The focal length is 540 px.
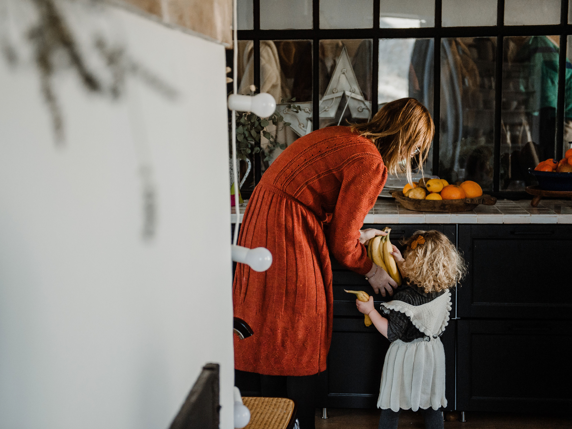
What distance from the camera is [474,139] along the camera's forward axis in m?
2.69

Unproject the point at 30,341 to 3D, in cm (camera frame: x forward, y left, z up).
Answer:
(34, 16, -8)

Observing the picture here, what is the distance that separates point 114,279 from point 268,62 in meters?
2.48

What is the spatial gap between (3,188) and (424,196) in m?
2.13

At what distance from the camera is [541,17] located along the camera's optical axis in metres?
2.60

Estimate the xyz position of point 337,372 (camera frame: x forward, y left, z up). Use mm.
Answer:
(2334, -223, -683)

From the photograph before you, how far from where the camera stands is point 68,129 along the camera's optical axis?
0.32 metres

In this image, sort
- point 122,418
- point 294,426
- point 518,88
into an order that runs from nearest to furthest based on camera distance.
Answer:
point 122,418
point 294,426
point 518,88

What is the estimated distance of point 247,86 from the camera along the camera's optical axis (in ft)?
8.95

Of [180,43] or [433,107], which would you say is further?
[433,107]

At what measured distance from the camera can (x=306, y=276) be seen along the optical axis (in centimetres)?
160

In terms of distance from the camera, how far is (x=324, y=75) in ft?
8.89

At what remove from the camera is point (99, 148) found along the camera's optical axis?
0.34m

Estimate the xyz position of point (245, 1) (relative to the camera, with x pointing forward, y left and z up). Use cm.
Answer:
(266, 20, 105)

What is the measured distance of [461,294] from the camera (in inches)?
88.1

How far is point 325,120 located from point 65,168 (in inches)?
98.1

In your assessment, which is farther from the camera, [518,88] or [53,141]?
[518,88]

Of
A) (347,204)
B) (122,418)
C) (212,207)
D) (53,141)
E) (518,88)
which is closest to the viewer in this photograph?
(53,141)

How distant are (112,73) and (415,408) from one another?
191 centimetres

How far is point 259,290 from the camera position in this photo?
1.60m

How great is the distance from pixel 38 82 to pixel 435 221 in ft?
6.71

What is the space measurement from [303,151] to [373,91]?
1281 millimetres

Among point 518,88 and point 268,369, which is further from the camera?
point 518,88
